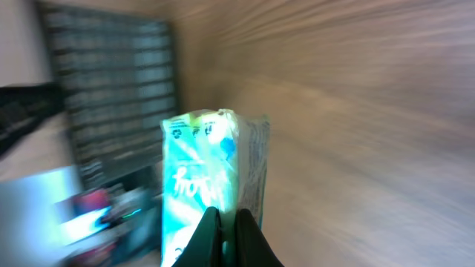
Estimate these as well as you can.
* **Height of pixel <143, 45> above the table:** 10.1 cm.
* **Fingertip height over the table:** 20.5 cm.
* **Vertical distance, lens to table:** 24.8 cm.
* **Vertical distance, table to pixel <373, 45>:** 0.0 cm.
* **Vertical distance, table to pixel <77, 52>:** 22.8 cm.
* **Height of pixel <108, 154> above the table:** 20.8 cm.
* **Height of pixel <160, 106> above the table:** 7.7 cm.
